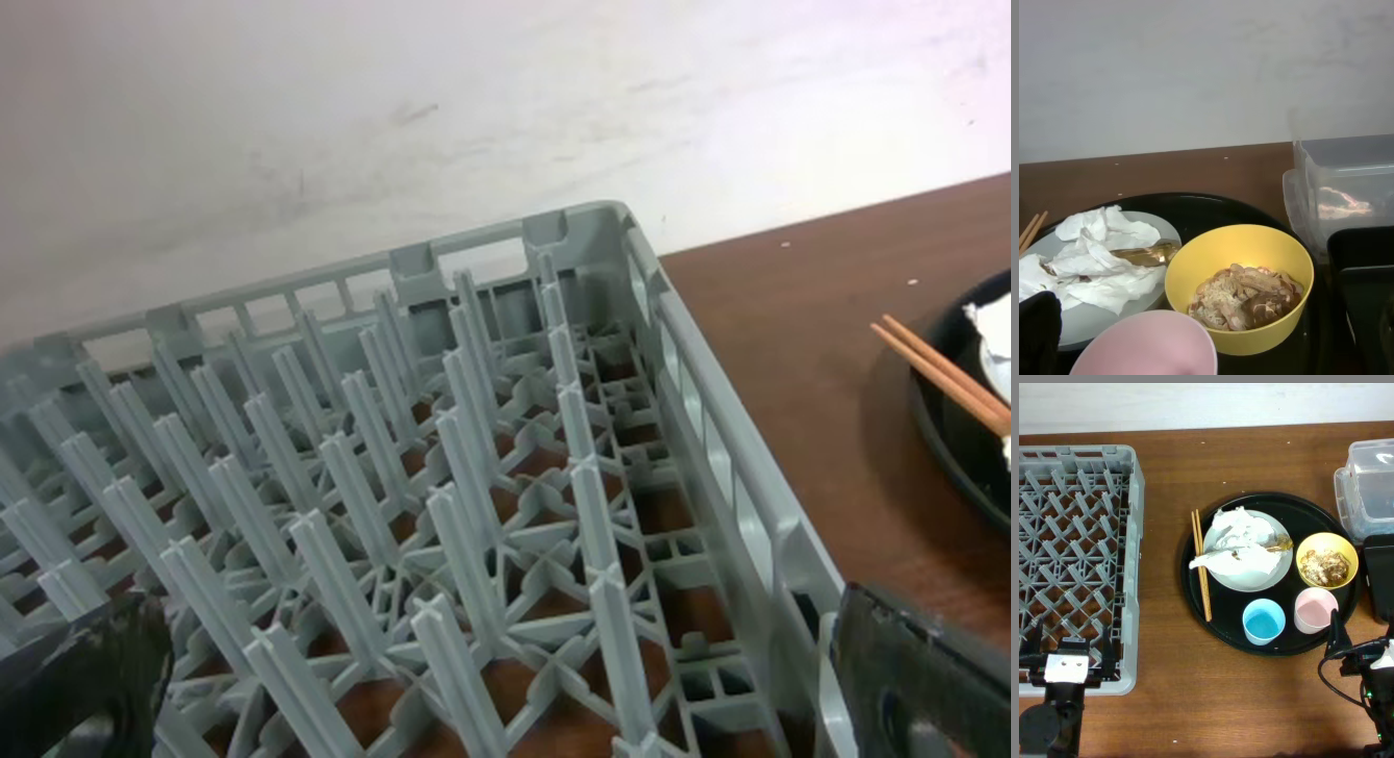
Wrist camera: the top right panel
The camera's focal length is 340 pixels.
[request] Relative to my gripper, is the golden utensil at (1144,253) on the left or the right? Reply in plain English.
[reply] Horizontally, the golden utensil at (1144,253) is offset from the gripper to the left.
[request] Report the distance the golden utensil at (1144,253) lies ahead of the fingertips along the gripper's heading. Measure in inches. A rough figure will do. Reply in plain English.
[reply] The gripper's remaining advance to be level with the golden utensil at (1144,253) is 8 in.
